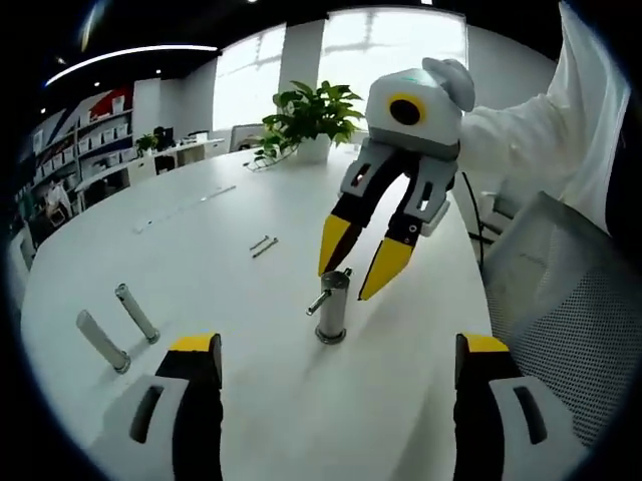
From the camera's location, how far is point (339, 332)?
0.552ft

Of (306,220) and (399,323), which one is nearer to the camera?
(399,323)

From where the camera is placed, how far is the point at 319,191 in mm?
505

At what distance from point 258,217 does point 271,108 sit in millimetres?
3128

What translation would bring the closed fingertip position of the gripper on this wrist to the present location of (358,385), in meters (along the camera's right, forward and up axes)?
(0.015, 0.021, -0.049)

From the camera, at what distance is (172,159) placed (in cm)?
279.4

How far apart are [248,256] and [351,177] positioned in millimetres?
173

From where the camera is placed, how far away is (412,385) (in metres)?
0.135

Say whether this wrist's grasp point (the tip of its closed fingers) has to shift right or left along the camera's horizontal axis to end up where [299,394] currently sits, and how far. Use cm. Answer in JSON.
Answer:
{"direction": "left", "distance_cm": 2.9}

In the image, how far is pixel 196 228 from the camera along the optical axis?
0.310 meters

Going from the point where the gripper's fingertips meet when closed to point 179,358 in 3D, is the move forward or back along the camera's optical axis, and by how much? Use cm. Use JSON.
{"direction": "back", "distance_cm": 5.3}

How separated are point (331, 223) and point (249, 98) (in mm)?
3729

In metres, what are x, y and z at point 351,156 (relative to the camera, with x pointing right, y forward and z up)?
(0.093, 1.092, 0.485)

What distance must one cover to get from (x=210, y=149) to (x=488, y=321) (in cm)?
345.5

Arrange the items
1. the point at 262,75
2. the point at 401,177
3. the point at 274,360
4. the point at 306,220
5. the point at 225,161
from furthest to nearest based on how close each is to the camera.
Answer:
the point at 262,75 → the point at 225,161 → the point at 401,177 → the point at 306,220 → the point at 274,360

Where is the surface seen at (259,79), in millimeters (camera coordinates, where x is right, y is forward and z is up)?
(-1189, 2433, 2617)

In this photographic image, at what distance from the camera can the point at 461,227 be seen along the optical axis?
16.15 inches

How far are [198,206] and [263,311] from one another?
1.104ft

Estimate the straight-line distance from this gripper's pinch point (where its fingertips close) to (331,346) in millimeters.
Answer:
58

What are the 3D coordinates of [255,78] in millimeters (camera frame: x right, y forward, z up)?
(-1274, 2446, 2678)

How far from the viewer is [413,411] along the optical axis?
0.115m

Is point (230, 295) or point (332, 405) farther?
point (230, 295)

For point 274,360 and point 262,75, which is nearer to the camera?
point 274,360

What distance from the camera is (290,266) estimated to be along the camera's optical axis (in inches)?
10.03

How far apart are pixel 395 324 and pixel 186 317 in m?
0.210

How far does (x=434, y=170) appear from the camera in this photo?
5.87 inches

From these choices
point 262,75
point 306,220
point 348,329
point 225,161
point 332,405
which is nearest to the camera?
point 332,405
